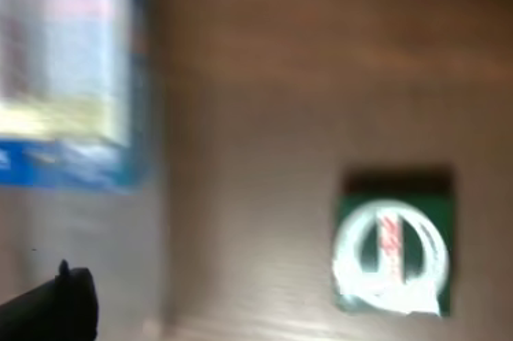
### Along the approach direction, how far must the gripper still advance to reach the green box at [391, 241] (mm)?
119

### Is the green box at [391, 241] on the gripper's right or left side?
right

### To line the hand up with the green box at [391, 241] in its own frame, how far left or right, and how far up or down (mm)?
40 right and 71 down

